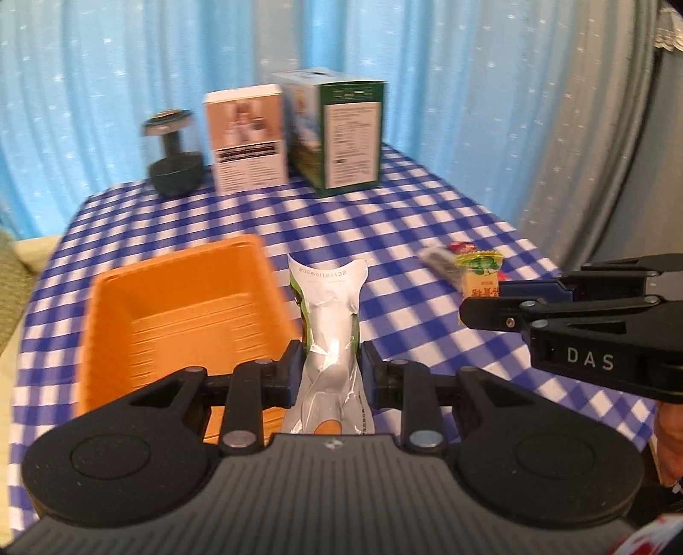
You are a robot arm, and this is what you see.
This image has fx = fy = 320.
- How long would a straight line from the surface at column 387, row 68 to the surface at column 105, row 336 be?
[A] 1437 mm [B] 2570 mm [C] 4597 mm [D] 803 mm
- [D]
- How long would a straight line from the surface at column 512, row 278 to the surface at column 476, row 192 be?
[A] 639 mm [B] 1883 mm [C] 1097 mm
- [A]
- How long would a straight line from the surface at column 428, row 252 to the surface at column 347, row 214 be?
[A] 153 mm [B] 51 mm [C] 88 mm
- [A]
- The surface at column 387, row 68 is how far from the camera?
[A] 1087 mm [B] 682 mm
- [B]
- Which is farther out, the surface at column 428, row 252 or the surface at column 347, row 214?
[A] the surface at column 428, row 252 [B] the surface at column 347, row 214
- [B]
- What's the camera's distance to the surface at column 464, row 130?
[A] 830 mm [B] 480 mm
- [A]
